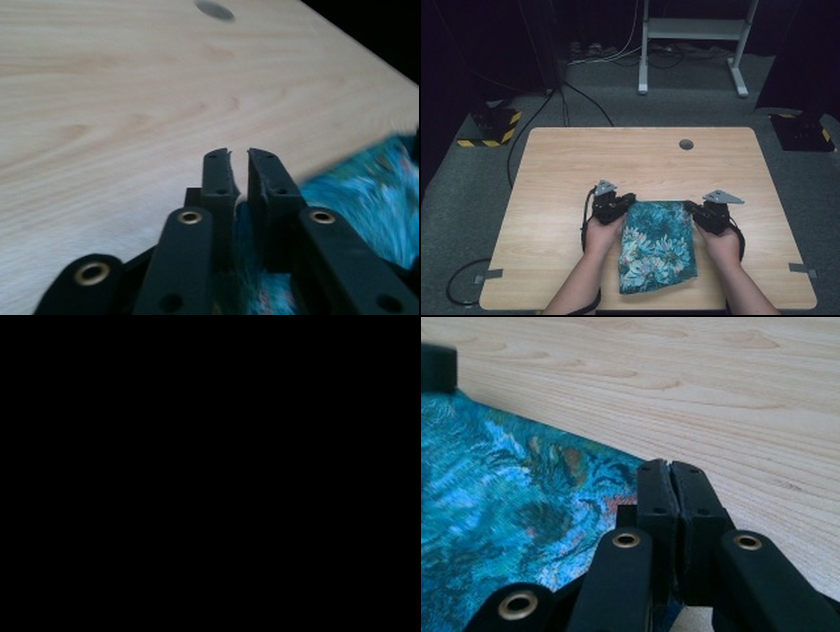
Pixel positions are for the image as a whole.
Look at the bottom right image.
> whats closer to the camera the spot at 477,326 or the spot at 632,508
Comparing the spot at 477,326 with the spot at 632,508, the nearer to the camera is the spot at 632,508.
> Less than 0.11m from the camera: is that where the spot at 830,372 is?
No.
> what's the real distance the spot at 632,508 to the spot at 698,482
The spot at 632,508 and the spot at 698,482 sit about 0.02m from each other.
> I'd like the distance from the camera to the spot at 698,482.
The distance from the camera to the spot at 698,482 is 0.09m.
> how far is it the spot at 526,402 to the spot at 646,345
The real-world distance between the spot at 526,402 and the spot at 646,345 is approximately 0.10m.
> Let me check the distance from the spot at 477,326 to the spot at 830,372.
The estimated distance from the spot at 830,372 to the spot at 477,326 is 0.31m.
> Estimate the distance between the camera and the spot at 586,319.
The spot at 586,319 appears at a camera distance of 0.30m.
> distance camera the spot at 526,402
In this image, the depth of the spot at 526,402 is roughly 0.23m.
